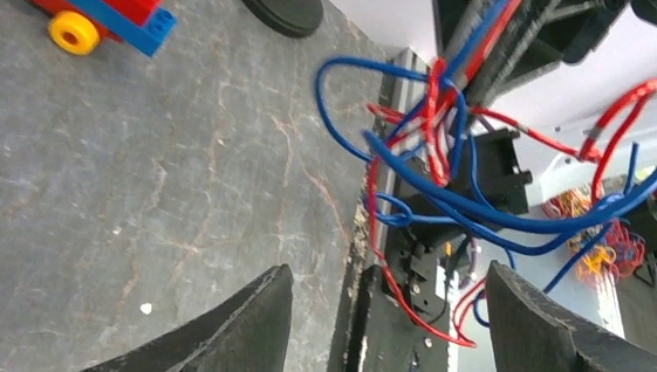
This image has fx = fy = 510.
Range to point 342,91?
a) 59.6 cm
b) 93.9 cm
a) 59.6 cm
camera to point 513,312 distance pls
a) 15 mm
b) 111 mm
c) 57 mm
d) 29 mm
b) 111 mm
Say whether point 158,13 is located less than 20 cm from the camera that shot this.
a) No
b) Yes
a) No
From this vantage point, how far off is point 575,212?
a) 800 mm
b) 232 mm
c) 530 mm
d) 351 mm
a) 800 mm
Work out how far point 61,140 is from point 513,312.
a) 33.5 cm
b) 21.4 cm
a) 33.5 cm
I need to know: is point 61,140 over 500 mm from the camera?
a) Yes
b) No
b) No
